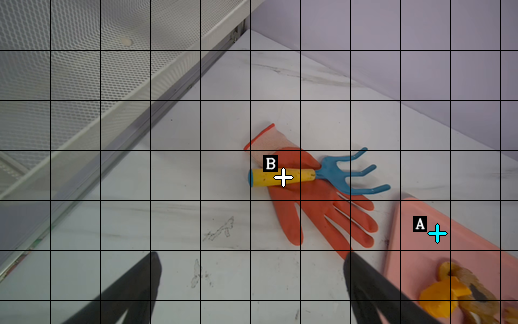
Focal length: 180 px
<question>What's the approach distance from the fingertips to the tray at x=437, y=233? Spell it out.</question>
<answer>Fourteen centimetres</answer>
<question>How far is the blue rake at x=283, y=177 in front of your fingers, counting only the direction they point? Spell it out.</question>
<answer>Sixteen centimetres</answer>
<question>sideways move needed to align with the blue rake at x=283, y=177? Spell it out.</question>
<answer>Right: four centimetres</answer>
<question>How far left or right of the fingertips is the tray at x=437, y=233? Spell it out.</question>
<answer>Right: twenty-nine centimetres</answer>
